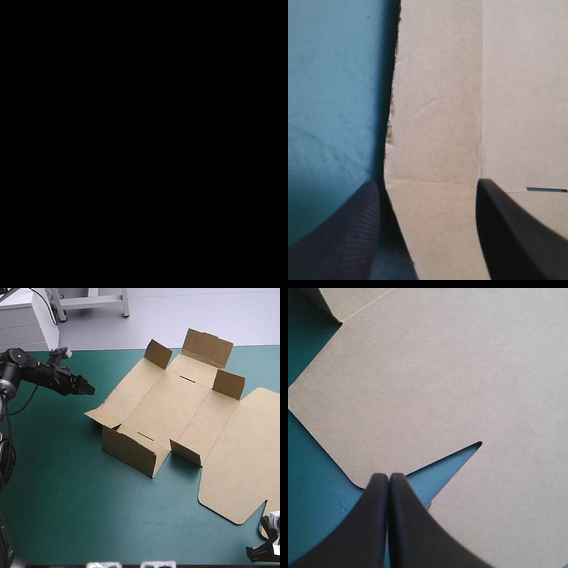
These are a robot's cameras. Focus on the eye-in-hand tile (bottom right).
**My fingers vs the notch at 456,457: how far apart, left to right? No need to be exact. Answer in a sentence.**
In the left-right direction, the notch at 456,457 is displaced from the claw by 6 cm right.

